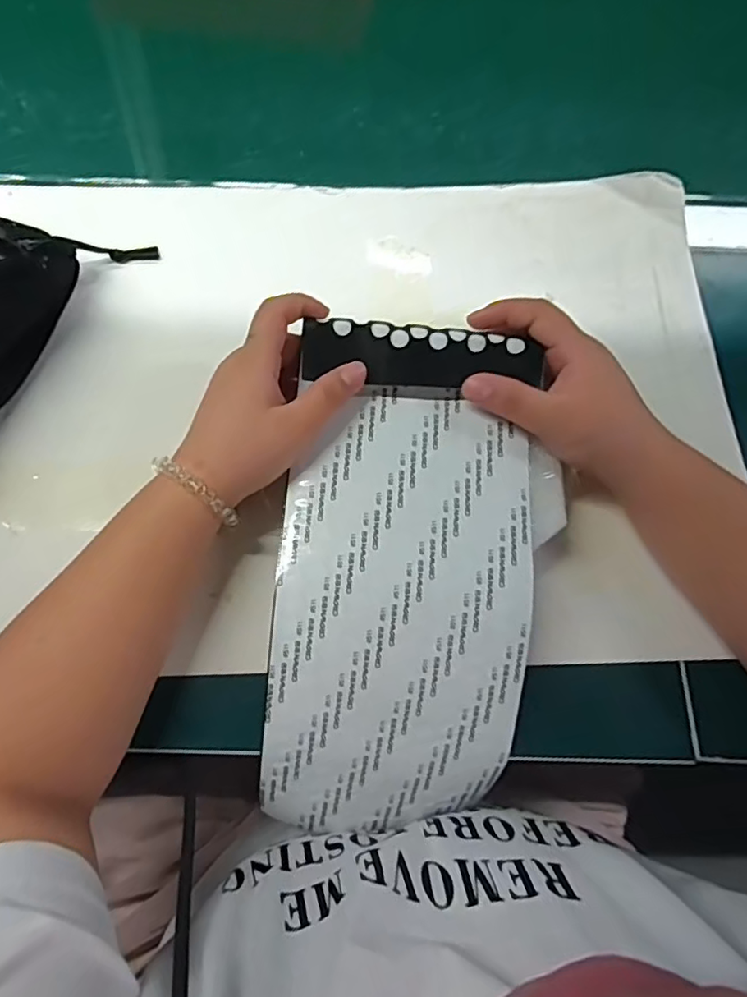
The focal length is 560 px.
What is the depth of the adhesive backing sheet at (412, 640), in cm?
32.9
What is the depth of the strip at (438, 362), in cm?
32.3
